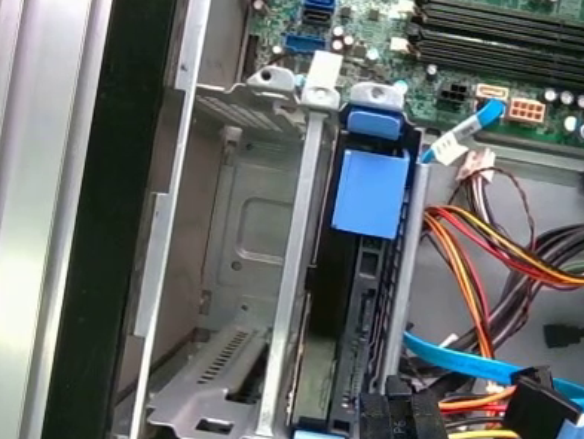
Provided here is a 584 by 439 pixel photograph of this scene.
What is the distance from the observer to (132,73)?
7.08 inches

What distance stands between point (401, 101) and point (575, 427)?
0.349 feet

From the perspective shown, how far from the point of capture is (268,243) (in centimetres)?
35.4

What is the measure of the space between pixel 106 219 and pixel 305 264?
6.3cm

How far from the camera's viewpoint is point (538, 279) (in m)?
0.268

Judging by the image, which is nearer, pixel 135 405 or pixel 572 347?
pixel 135 405

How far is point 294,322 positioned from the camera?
20.1cm

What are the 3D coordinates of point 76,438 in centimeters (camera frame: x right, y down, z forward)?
(-6.4, 6.6, 18.7)

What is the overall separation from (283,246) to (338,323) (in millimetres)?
159

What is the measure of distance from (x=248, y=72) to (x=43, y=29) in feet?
0.435

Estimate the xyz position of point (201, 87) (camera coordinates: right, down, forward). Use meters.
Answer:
(-0.029, -0.043, 0.194)

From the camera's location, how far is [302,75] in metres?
0.325

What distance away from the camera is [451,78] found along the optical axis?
0.321 m

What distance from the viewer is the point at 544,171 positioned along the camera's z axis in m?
0.330

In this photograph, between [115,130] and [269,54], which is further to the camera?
[269,54]

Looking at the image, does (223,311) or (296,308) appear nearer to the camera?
(296,308)

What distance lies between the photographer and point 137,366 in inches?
7.58
